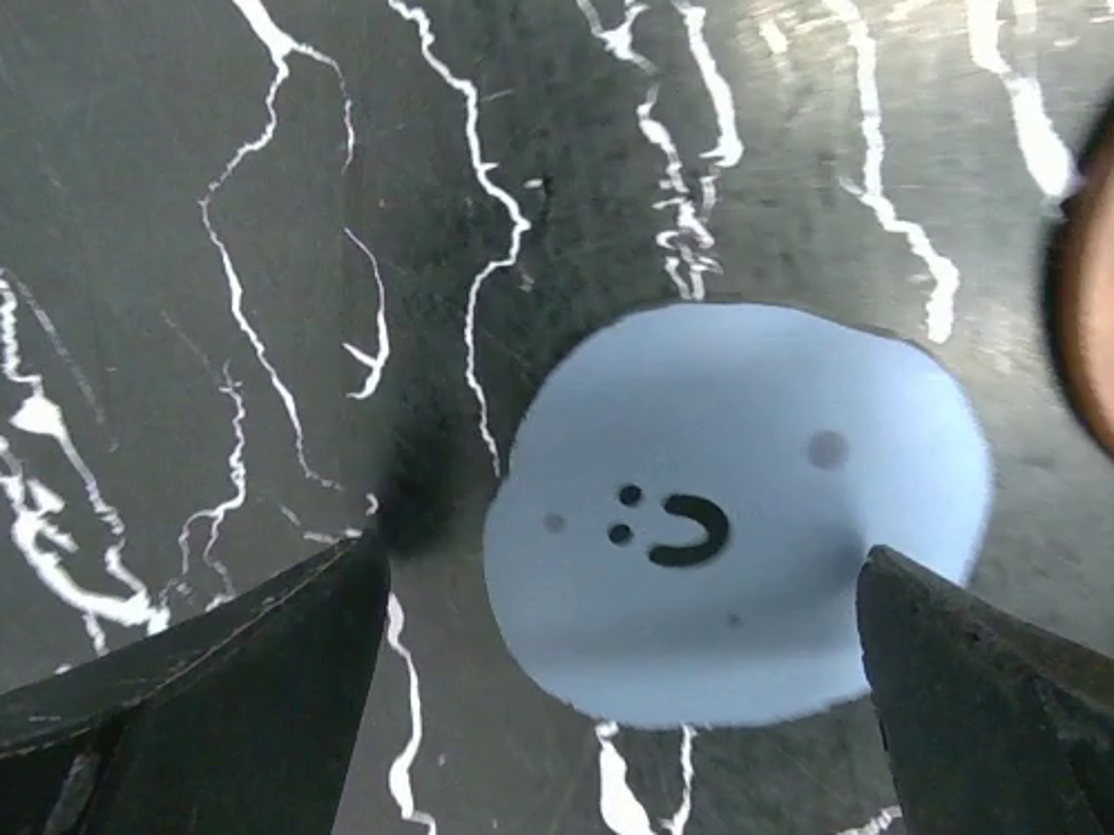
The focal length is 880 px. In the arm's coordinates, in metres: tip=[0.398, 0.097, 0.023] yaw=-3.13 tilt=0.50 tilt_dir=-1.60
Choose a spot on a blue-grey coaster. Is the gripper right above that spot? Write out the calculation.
Blue-grey coaster: pixel (715, 461)
Going straight down, the gripper lands at: (615, 546)
Error right in the image ≈ 0.017 m
Error up in the image ≈ 0.017 m
Image right, in the arm's axes = (cos(yaw), sin(yaw)) = (cos(-3.13), sin(-3.13)) = (-1.000, -0.012)
Image up, in the arm's axes = (-sin(yaw), cos(yaw)) = (0.012, -1.000)
Move = error right * image right + error up * image up = 0.017 * (-1.000, -0.012) + 0.017 * (0.012, -1.000) = (-0.017, -0.017) m
New position = tip + move = (0.398, 0.097) + (-0.017, -0.017) = (0.381, 0.080) m
Length of the move = sqrt((-0.017)^2 + (-0.017)^2) = 0.024 m
Lined up (within 0.02 m)? 0.024 >= 0.02, so no
